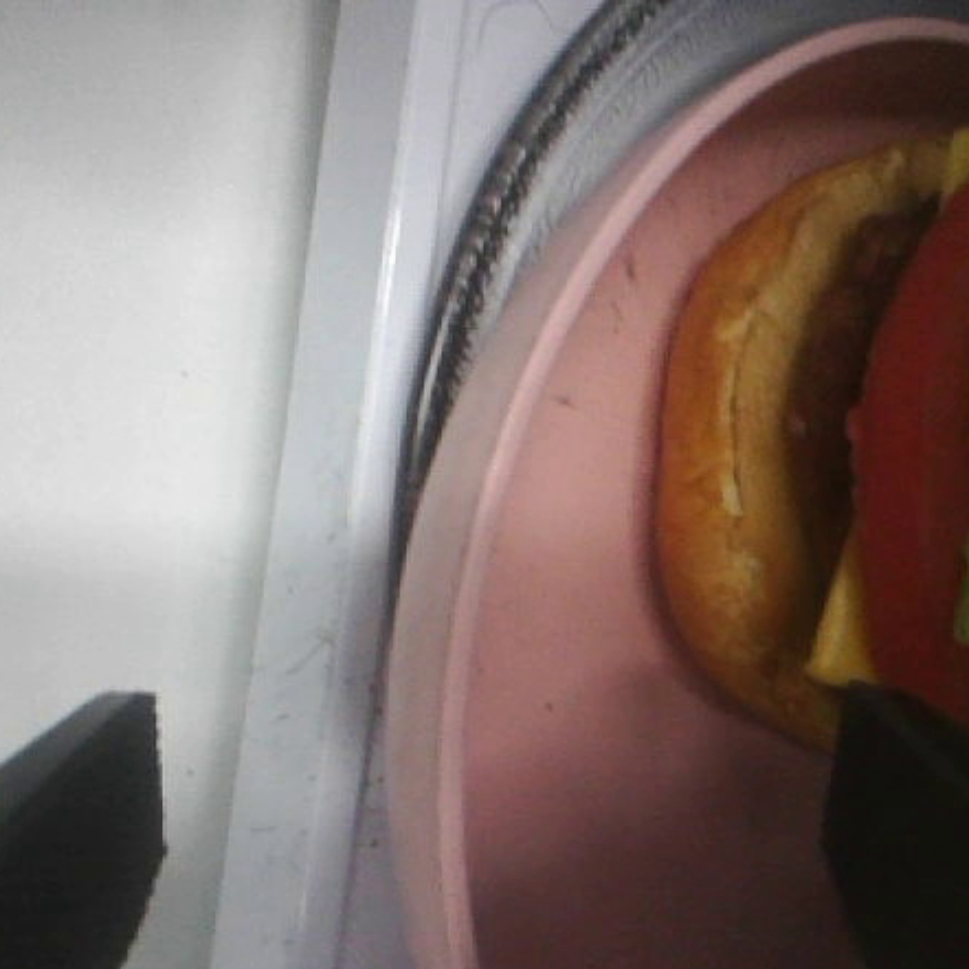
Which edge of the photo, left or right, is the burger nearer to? Right.
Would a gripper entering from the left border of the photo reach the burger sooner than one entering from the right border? No.
